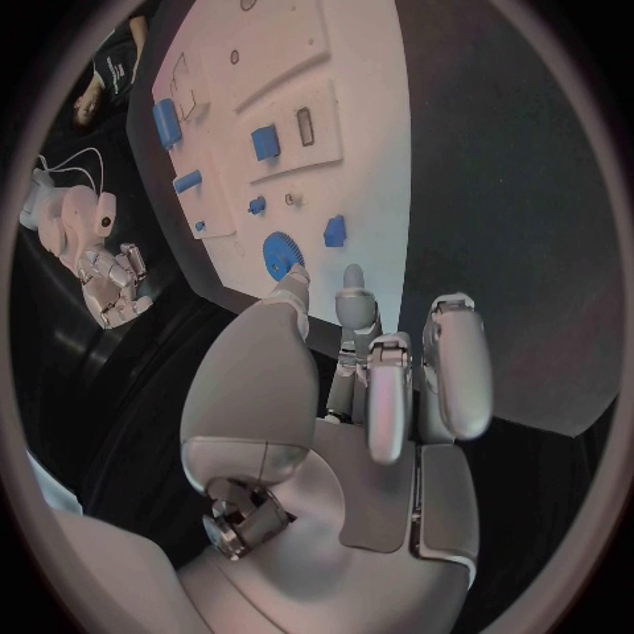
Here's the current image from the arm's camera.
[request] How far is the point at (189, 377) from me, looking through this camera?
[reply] 69.2 centimetres.
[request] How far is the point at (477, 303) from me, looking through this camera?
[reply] 11.9 centimetres.
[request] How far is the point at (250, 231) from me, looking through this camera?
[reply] 21.7 centimetres.
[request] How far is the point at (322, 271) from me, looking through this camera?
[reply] 19.3 centimetres.
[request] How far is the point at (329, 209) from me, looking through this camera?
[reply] 14.8 centimetres.
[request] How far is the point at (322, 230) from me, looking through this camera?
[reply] 16.3 centimetres.
